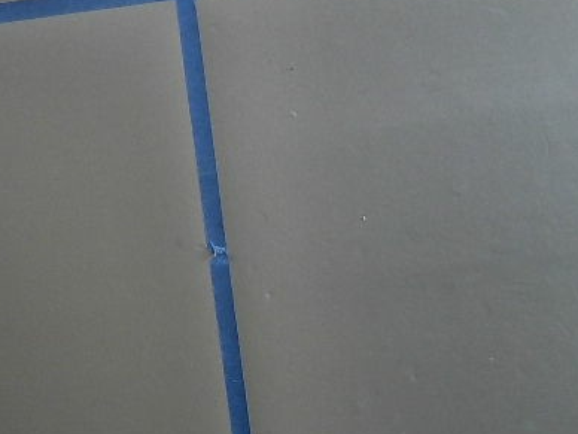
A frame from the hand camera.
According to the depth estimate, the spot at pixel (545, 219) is 37.0 centimeters from the camera.
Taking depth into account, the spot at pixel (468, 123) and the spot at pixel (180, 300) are 17.1 centimeters apart.
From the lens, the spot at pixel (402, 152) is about 36.2 centimeters away.
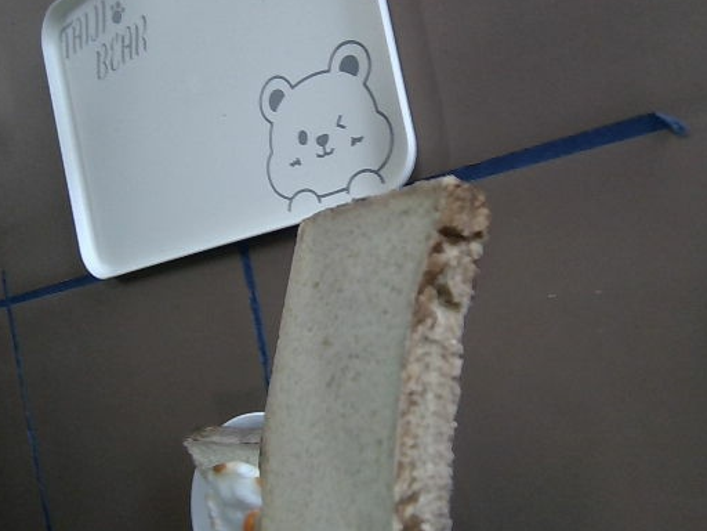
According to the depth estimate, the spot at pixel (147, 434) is 59.8 centimeters from the camera.
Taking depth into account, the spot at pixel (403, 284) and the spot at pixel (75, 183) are 57.3 centimeters apart.
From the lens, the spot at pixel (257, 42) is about 47.6 centimeters away.
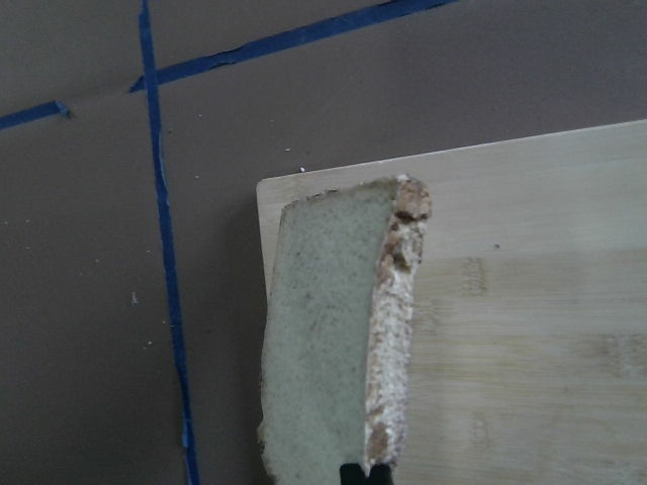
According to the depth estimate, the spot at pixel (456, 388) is 23.9 centimeters from the camera.
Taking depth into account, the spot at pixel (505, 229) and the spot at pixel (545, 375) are 7.2 centimeters apart.
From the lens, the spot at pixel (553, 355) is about 22.1 centimeters away.
